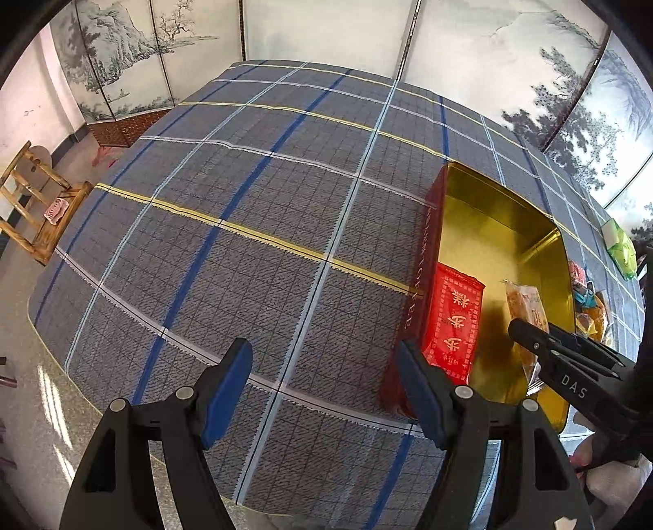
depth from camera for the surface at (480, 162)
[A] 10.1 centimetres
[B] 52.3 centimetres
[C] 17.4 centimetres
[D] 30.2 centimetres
D
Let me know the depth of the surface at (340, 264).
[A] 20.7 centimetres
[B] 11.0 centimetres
A
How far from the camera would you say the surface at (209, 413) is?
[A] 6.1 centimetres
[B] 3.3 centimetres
A
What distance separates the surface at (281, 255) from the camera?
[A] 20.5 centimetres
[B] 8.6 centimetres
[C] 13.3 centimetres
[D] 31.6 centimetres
A
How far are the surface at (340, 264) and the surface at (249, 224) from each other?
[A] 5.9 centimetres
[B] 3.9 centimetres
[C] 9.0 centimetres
C
